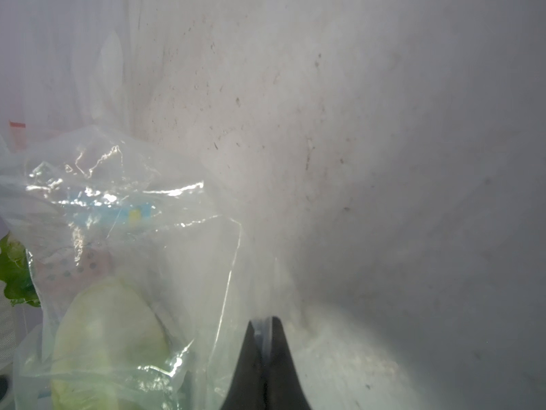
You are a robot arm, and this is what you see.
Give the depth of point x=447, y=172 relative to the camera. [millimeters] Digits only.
69
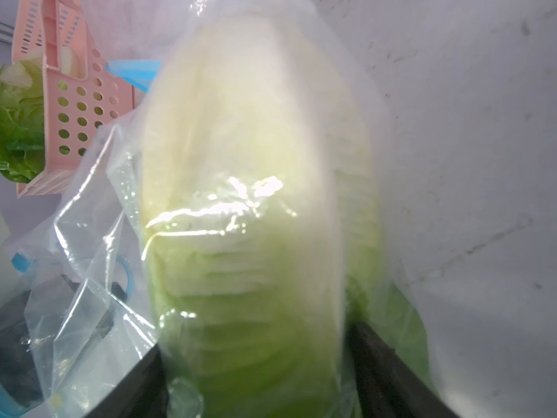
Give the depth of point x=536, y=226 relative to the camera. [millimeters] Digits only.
86
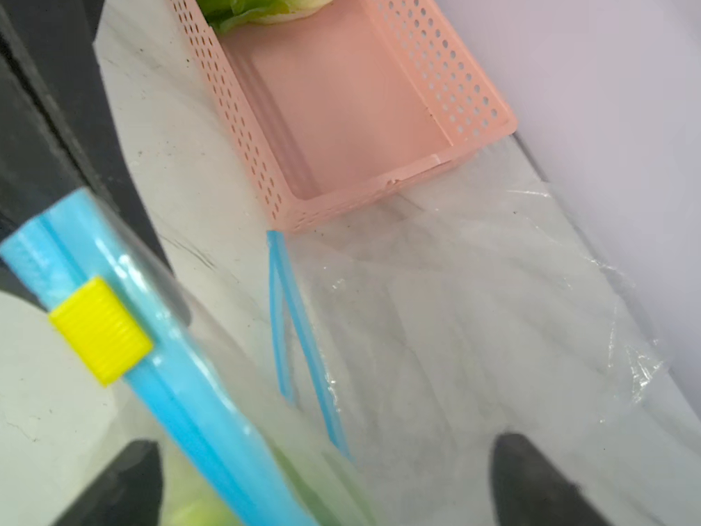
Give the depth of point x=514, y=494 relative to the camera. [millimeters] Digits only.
94
